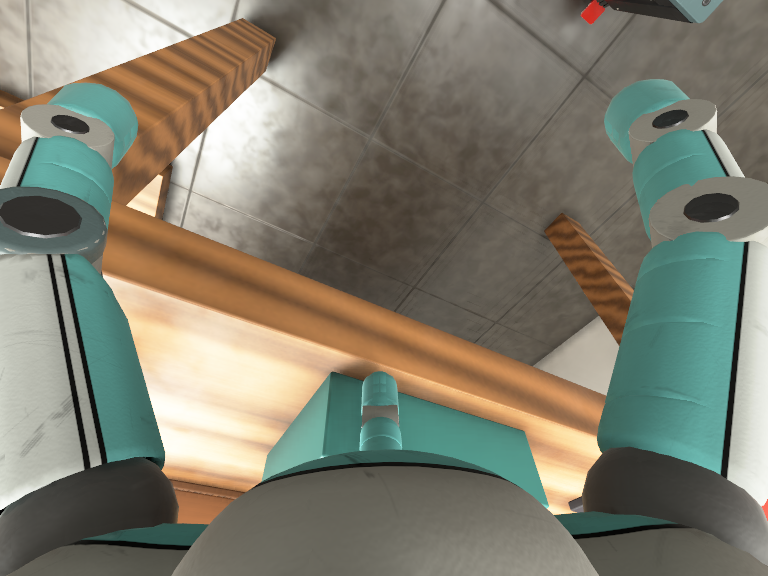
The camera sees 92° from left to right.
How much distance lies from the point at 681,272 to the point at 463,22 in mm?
872

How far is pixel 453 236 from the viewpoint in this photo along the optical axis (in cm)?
108.7

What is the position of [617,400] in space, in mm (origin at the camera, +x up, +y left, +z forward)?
(-20, -41, 66)

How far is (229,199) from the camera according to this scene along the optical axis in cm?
99.3

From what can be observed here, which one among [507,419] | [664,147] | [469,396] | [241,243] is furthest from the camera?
[241,243]

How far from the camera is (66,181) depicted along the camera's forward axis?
0.285 feet

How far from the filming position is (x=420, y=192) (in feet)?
3.259

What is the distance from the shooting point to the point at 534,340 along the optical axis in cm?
139.9

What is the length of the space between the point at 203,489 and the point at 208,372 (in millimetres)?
192

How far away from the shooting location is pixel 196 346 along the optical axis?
23.6 cm

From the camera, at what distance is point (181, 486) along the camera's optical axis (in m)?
0.361

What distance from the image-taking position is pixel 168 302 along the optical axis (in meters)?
0.211

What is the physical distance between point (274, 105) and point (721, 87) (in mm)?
1017

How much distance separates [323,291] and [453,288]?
3.226 ft

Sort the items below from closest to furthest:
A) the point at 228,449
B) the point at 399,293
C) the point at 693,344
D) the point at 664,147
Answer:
the point at 693,344, the point at 664,147, the point at 228,449, the point at 399,293

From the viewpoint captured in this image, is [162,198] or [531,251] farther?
[531,251]

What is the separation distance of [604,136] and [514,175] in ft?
0.729

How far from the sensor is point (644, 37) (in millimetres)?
776

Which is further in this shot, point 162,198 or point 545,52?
point 162,198

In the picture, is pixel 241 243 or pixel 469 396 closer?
pixel 469 396

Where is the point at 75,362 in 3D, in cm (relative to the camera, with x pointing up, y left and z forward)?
(-1.2, 5.1, 6.1)

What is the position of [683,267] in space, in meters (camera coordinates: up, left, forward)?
(0.004, -0.058, 0.072)

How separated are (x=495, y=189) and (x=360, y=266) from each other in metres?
0.449
